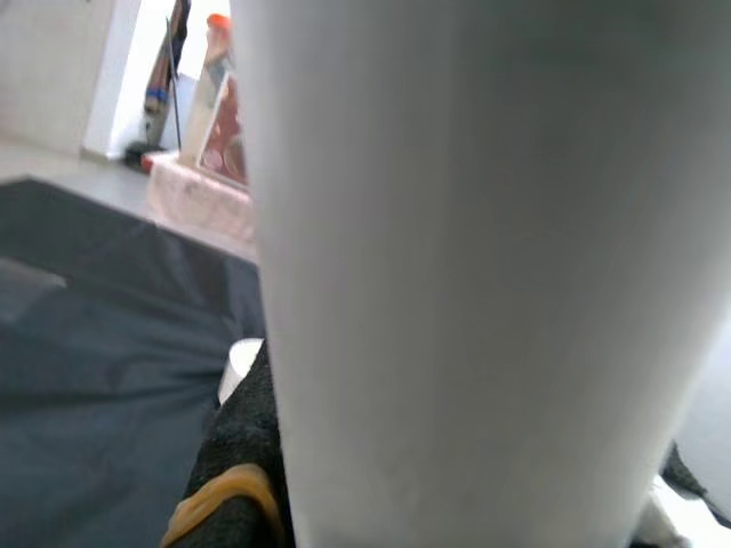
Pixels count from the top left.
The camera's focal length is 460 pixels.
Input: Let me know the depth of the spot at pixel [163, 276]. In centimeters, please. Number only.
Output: 47.4
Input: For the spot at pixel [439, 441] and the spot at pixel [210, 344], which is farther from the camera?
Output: spot at pixel [210, 344]
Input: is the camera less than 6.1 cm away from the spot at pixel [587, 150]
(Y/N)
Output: Y
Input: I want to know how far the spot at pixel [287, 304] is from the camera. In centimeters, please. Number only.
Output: 5.5
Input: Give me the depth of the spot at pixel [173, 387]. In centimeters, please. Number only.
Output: 32.5
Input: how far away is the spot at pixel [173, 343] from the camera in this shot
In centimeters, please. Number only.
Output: 37.3
